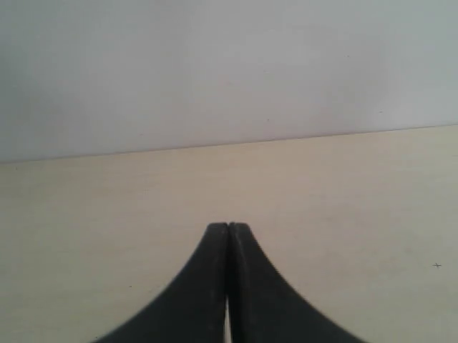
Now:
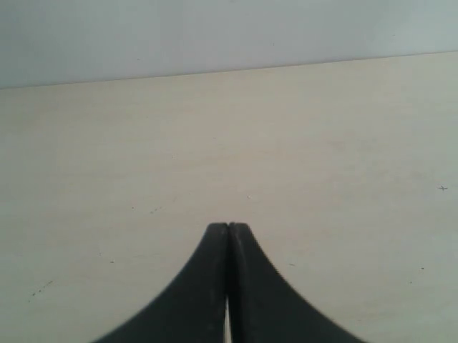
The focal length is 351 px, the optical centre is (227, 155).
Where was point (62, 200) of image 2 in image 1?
[61, 277]
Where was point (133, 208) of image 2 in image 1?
[131, 286]
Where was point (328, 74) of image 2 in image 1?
[320, 148]
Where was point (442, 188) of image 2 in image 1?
[435, 265]
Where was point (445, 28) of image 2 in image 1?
[428, 107]
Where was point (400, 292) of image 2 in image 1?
out of view
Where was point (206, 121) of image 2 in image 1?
[205, 194]
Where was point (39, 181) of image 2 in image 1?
[39, 257]
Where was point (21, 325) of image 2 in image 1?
out of view
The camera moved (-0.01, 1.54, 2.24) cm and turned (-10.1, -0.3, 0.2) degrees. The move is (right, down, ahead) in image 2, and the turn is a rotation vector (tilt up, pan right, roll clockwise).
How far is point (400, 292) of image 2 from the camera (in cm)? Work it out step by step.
In image 1: out of view, so can't triangulate
Estimated depth ≈ 29.5 cm
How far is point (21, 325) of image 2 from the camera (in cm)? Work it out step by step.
In image 1: out of view, so can't triangulate
Estimated depth ≈ 27.8 cm
